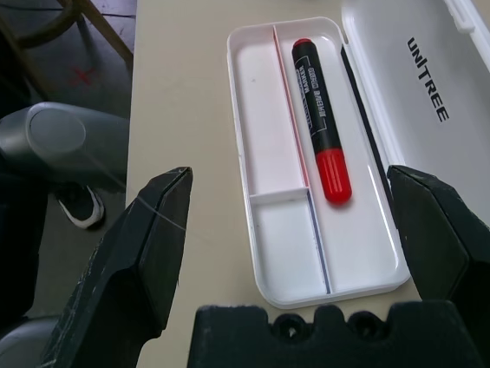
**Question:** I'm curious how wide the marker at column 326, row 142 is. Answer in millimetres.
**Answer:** 16 millimetres

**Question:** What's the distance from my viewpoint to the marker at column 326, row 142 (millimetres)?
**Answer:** 210 millimetres

